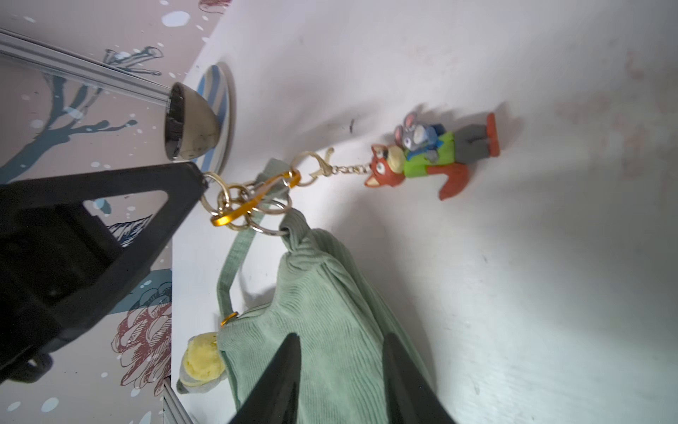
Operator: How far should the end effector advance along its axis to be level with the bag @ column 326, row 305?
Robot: 6.0 cm.
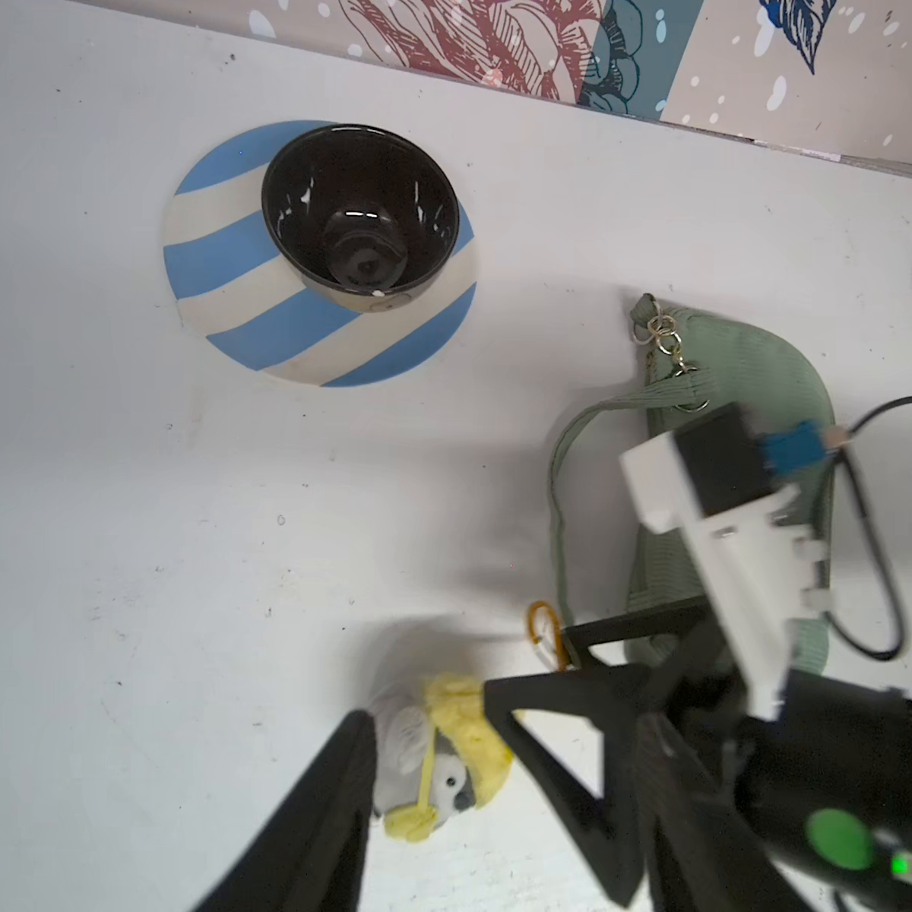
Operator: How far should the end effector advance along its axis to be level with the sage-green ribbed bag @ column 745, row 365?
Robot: 33.8 cm.
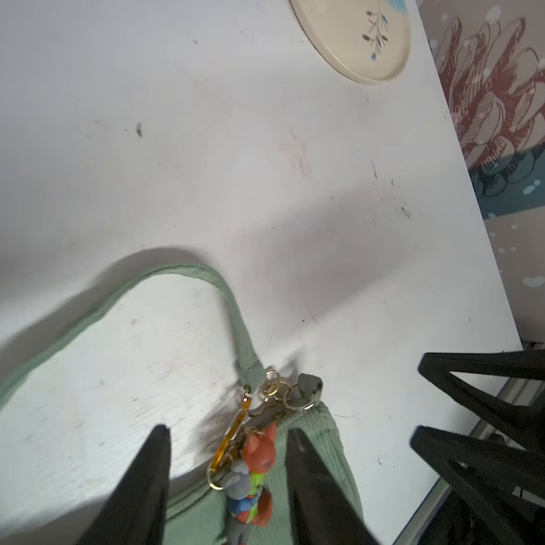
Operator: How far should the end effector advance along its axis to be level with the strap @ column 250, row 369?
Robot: 11.8 cm.
